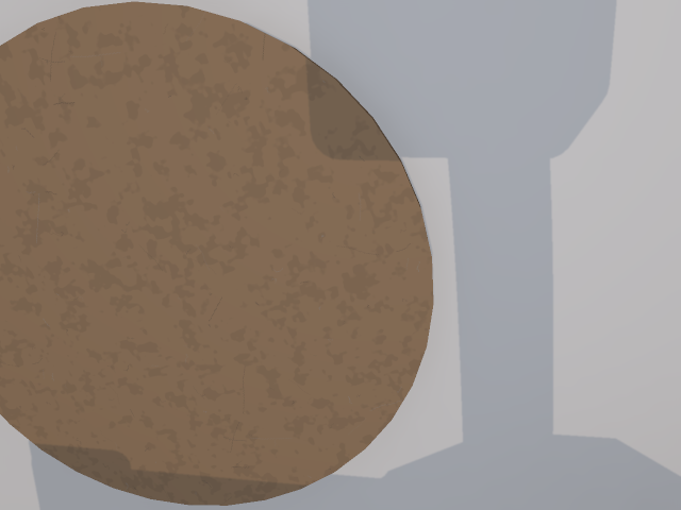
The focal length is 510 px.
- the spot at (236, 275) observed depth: 9.3 centimeters
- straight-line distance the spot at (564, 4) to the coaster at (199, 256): 7.2 centimeters
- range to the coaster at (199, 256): 9.2 centimeters
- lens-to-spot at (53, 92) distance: 8.6 centimeters
